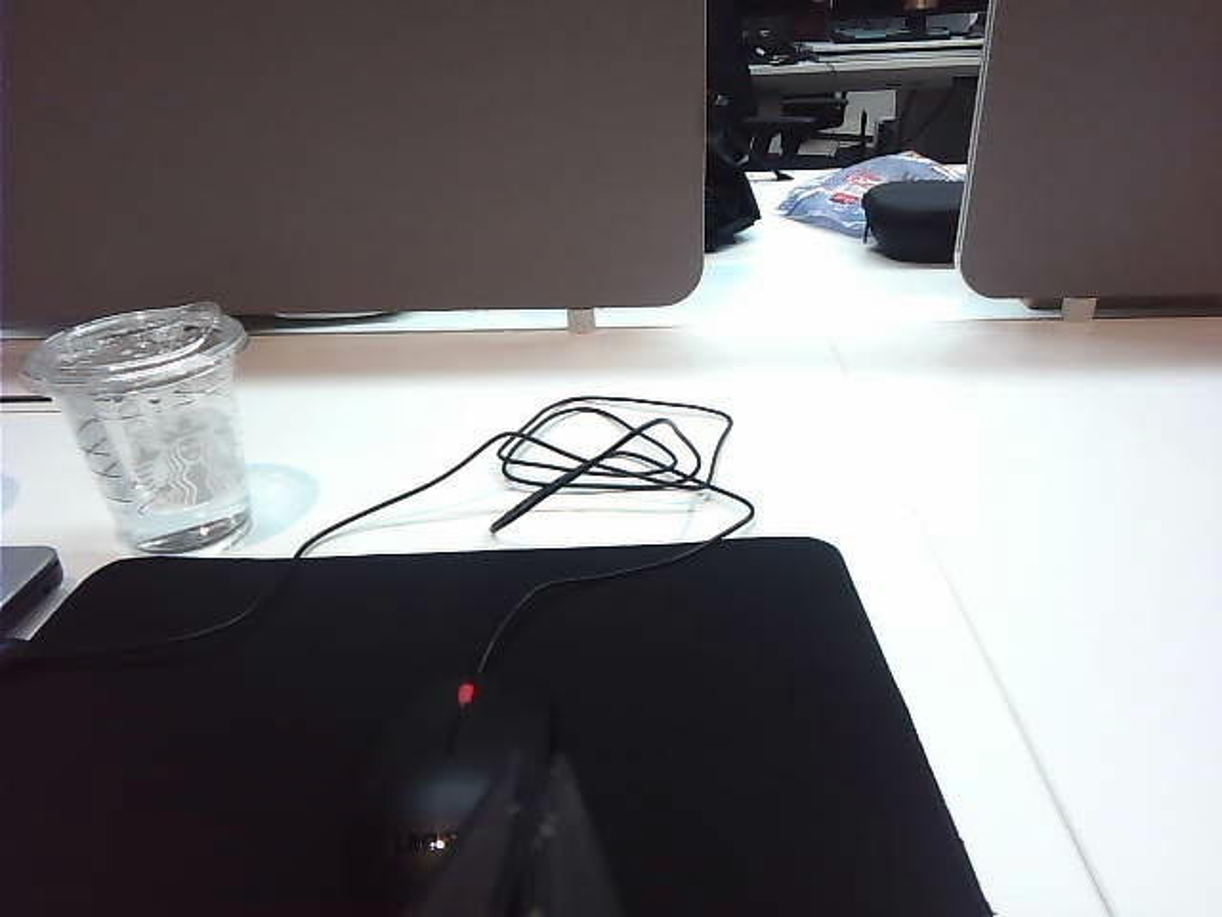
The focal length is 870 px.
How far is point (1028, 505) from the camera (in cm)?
46.9
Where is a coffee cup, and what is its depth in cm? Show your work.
Location: (155, 430)
Edges: (129, 314), (163, 553)
Size in pixels = √((163 − 129)² + (553 − 314)²) = 241 px
True size ≈ 12.1 cm
Distance from the camera = focal length × true size ÷ size in pixels = 870 × 12.1 ÷ 241 = 43.7 cm
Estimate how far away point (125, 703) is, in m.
0.343
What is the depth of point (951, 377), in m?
0.637
